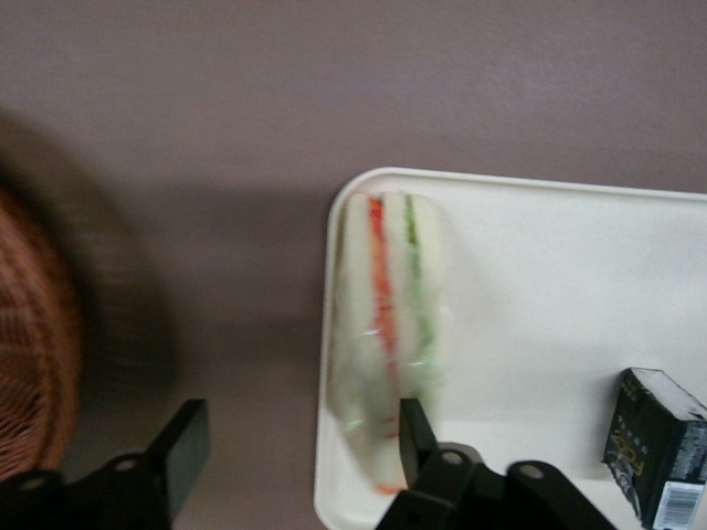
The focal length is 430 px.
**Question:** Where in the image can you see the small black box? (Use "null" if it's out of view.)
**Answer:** <657, 458>

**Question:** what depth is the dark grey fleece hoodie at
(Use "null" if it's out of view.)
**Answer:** null

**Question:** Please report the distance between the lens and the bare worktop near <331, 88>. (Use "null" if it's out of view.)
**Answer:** approx. 23.6 centimetres

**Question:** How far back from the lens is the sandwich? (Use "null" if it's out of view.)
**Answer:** approx. 20.3 centimetres

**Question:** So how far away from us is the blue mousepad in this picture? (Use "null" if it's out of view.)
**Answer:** null

